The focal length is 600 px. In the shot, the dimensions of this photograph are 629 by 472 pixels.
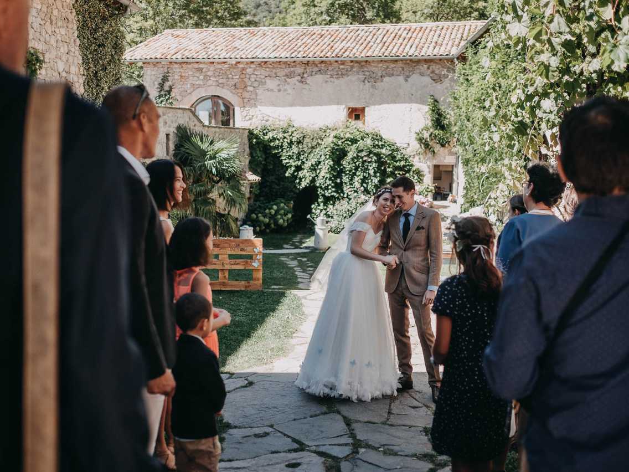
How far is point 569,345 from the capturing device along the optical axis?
1.71m

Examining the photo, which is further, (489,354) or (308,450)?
(308,450)

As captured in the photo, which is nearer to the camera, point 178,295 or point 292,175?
point 178,295

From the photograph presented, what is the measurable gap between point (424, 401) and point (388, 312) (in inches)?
33.7

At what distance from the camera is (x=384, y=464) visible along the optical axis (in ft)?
12.9

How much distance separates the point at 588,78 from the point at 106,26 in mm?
10470

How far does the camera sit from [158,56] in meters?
20.8

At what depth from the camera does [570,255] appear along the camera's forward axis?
1.71 m

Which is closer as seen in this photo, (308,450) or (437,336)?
(437,336)

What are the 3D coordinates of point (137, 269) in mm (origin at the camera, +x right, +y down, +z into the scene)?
(-634, 120, 2140)

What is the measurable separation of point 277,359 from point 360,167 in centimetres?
1282

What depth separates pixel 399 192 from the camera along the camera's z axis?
5284 millimetres

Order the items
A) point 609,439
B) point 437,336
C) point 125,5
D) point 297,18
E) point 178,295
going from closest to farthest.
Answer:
point 609,439 → point 437,336 → point 178,295 → point 125,5 → point 297,18

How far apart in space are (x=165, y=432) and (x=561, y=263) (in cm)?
314

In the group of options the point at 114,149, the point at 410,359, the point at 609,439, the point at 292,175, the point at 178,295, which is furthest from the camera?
the point at 292,175

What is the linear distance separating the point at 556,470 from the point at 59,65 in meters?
11.0

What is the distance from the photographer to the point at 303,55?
65.4 ft

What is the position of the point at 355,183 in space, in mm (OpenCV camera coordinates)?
(1273, -1632, 18413)

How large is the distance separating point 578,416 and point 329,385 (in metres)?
3.58

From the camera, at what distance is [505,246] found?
13.2 ft

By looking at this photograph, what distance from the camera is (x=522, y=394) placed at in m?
1.79

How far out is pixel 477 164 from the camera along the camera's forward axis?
1413 cm

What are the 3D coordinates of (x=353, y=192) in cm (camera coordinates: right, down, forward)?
(120, -134, 1841)
